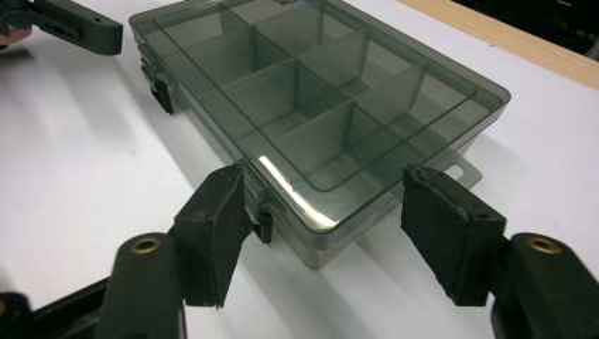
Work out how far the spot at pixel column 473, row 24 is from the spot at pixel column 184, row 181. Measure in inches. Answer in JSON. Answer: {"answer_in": 13.9}
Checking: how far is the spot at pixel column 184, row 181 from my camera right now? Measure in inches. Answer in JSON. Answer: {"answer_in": 7.0}
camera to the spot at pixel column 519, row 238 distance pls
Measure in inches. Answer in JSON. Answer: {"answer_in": 2.6}
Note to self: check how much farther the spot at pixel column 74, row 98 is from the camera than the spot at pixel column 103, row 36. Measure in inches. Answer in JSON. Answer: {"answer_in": 2.0}
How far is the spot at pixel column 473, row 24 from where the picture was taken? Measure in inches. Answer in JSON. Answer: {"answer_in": 13.5}
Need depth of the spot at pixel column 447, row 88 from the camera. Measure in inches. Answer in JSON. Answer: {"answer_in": 7.1}
